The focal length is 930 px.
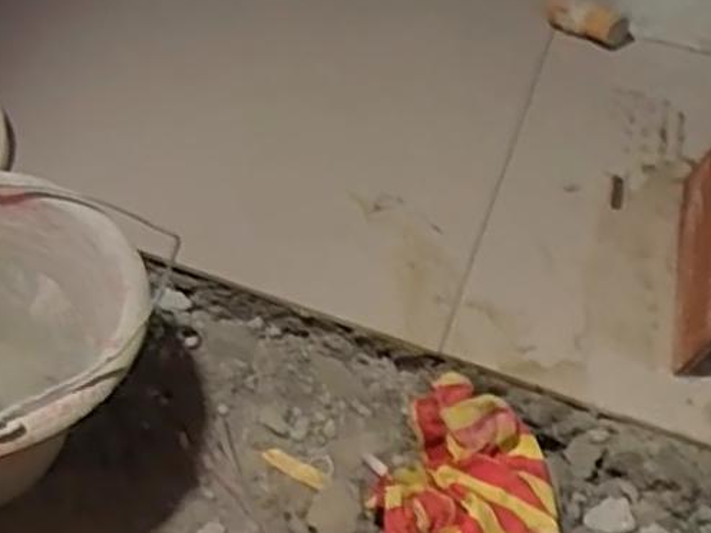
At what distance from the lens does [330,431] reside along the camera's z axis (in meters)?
0.790

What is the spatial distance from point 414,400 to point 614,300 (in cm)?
19.7

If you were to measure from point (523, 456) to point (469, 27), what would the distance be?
40.73 inches

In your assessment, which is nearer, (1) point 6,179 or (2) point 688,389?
(1) point 6,179

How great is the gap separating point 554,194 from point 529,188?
0.027 metres

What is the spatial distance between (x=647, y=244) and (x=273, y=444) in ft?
1.316

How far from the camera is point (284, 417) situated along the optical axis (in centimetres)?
79.6

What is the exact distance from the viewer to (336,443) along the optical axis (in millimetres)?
784

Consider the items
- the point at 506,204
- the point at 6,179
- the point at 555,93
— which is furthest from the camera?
the point at 555,93

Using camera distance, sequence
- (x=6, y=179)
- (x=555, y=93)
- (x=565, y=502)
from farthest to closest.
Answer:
(x=555, y=93), (x=565, y=502), (x=6, y=179)

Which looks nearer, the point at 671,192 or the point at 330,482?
the point at 330,482

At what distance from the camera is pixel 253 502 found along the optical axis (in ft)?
2.439

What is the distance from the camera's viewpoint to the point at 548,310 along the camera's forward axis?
2.685 ft

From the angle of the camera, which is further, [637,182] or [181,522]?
[637,182]

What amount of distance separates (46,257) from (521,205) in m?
0.436

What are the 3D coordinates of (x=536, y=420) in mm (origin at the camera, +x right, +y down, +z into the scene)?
(147, 125, 782)

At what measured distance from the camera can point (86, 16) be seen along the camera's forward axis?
1264 mm

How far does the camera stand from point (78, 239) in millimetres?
712

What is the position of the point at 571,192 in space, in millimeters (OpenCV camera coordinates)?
(209, -72, 924)

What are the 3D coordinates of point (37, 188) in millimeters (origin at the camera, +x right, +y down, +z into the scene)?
(-243, -60, 698)

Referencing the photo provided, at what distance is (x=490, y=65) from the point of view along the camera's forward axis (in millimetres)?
1665

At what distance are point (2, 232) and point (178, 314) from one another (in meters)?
0.188

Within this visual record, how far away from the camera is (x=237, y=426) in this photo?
79.1 cm
